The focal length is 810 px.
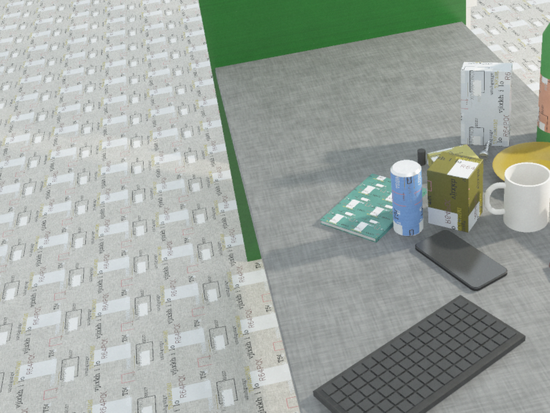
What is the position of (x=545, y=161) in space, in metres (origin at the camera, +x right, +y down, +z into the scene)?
(0.533, -0.089, 1.593)

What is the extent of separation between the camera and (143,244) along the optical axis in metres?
2.705

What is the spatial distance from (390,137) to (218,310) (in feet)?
2.875

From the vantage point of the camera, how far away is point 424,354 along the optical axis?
118.8cm

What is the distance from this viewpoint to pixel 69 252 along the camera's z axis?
8.939 ft

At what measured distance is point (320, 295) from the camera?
1353 millimetres

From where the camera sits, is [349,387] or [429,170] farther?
[429,170]

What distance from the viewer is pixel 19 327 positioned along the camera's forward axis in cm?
243.1

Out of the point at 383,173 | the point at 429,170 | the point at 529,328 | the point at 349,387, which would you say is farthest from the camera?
the point at 383,173

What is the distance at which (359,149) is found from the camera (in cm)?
173.3

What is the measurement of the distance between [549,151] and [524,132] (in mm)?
110

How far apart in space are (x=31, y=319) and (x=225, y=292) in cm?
59.3

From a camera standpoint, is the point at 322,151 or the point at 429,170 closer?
the point at 429,170

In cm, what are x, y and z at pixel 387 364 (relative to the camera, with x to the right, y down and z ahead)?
(16.4, 23.0, 118.1)

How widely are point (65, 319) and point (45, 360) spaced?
0.172 m

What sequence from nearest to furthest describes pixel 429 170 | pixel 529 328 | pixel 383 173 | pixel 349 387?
1. pixel 349 387
2. pixel 529 328
3. pixel 429 170
4. pixel 383 173

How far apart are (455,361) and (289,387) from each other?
979 millimetres

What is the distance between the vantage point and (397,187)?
1.401 meters

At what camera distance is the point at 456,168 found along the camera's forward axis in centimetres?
140.8

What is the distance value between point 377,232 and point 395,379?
14.49 inches

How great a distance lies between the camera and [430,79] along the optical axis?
6.440 feet

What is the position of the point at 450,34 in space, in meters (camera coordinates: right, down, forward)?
(0.472, -0.462, 2.170)

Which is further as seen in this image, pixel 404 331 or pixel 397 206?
pixel 397 206
